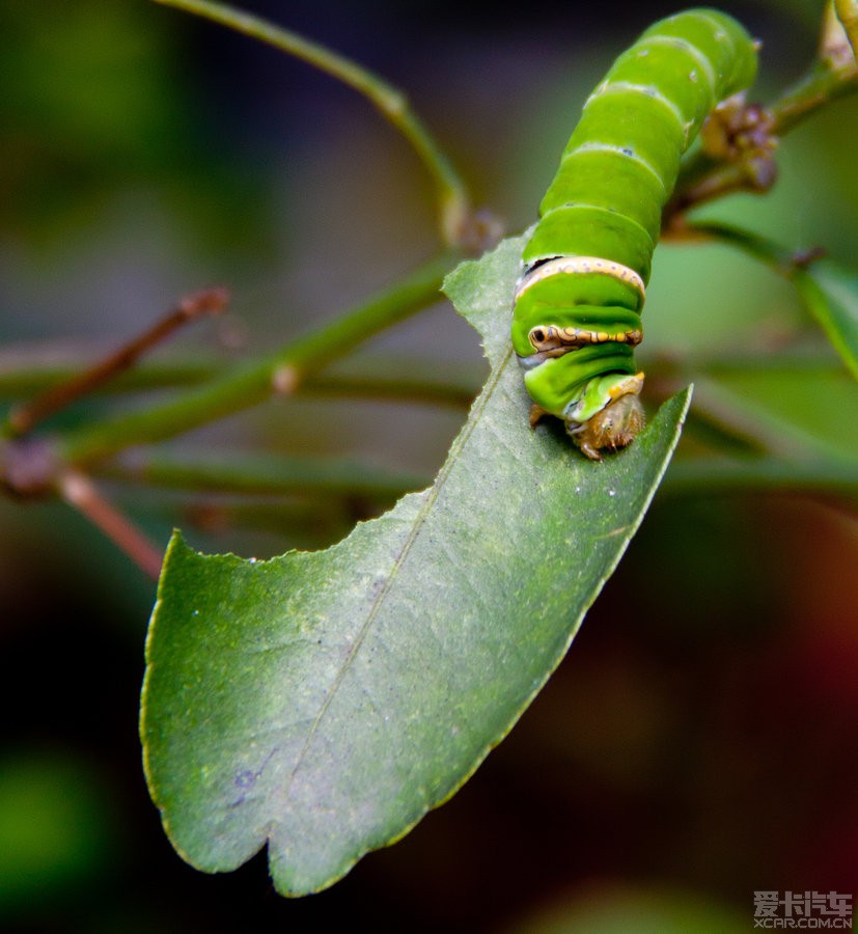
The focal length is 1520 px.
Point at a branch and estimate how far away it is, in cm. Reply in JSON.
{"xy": [258, 374], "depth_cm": 13.7}
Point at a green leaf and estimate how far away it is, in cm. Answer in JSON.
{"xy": [385, 634], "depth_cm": 9.6}
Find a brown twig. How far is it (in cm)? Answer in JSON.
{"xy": [116, 360], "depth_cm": 13.5}
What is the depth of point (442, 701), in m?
0.094
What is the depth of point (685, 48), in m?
0.112
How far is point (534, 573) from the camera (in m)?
0.096
